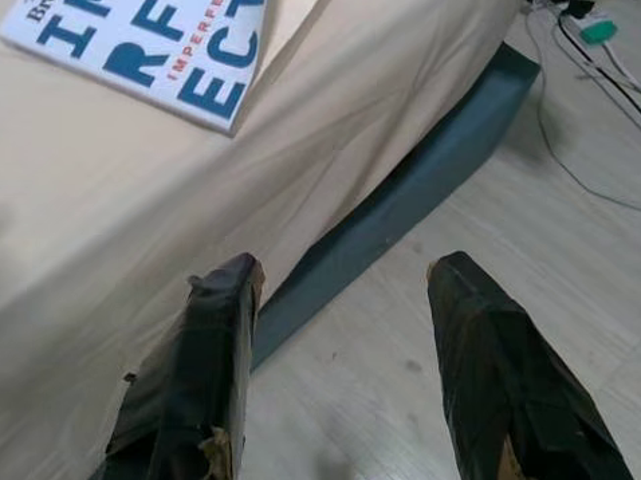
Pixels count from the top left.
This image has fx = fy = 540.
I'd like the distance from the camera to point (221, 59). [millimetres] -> 346 millimetres
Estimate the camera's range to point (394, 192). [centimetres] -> 59.1 centimetres
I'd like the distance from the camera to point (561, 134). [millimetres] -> 875 millimetres
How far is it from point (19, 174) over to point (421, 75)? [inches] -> 12.4 inches
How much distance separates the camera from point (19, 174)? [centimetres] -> 33.7 centimetres
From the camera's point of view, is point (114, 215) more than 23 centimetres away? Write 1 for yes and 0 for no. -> 1
